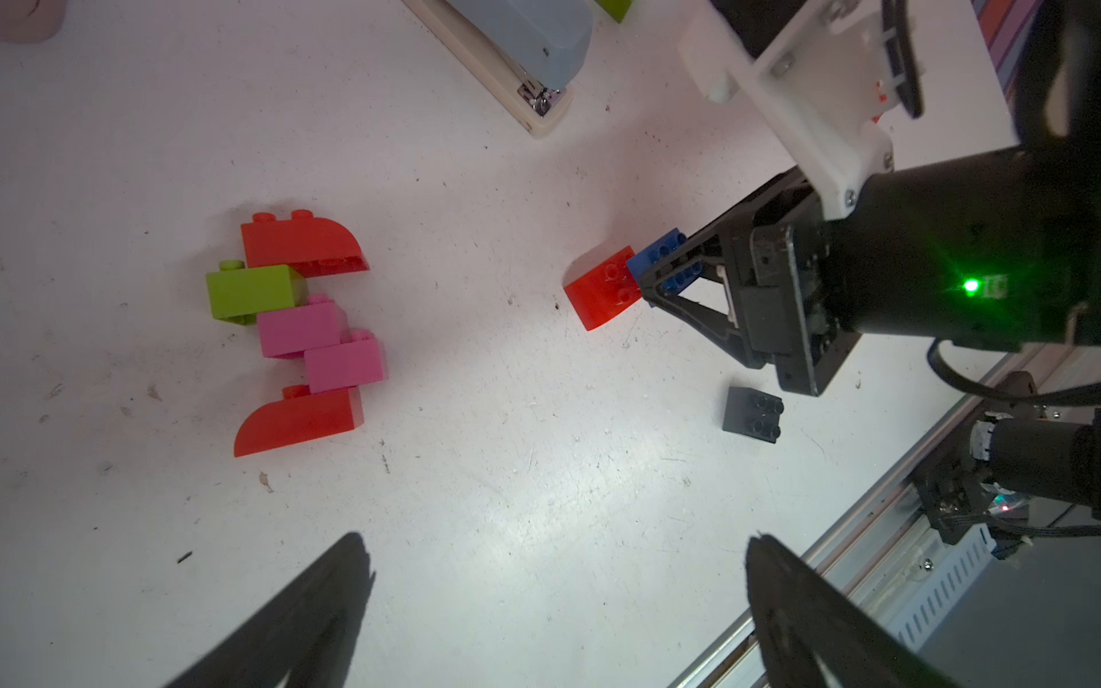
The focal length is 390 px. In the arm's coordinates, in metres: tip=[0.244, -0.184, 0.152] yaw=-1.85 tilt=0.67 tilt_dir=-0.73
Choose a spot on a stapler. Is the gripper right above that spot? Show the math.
Stapler: pixel (523, 47)
Going straight down, the gripper lands at: (474, 459)
Offset right in the picture ≈ 0.014 m
Offset up in the picture ≈ 0.206 m
Picture right, in the arm's axes = (cos(yaw), sin(yaw)) = (cos(-1.85), sin(-1.85)) = (-0.276, -0.961)
Picture up, in the arm's axes = (-sin(yaw), cos(yaw)) = (0.961, -0.276)
Move = offset right × picture right + offset up × picture up = 0.014 × (-0.276, -0.961) + 0.206 × (0.961, -0.276) = (0.194, -0.070) m
Target = tip + move = (0.244, -0.184) + (0.194, -0.070) = (0.438, -0.254) m
Length of the move = √(0.194² + (-0.070)²) = 0.206 m
Lined up (within 0.02 m)? 0.206 ≥ 0.02, so no
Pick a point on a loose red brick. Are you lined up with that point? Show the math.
Loose red brick: pixel (598, 291)
Going straight down, the gripper lands at: (474, 459)
Offset right in the picture ≈ 0.074 m
Offset up in the picture ≈ 0.096 m
Picture right, in the arm's axes = (cos(yaw), sin(yaw)) = (cos(-1.85), sin(-1.85)) = (-0.276, -0.961)
Picture up, in the arm's axes = (-sin(yaw), cos(yaw)) = (0.961, -0.276)
Move = offset right × picture right + offset up × picture up = 0.074 × (-0.276, -0.961) + 0.096 × (0.961, -0.276) = (0.072, -0.098) m
Target = tip + move = (0.244, -0.184) + (0.072, -0.098) = (0.316, -0.282) m
Length of the move = √(0.072² + (-0.098)²) = 0.122 m
Lined up (within 0.02 m)? 0.122 ≥ 0.02, so no
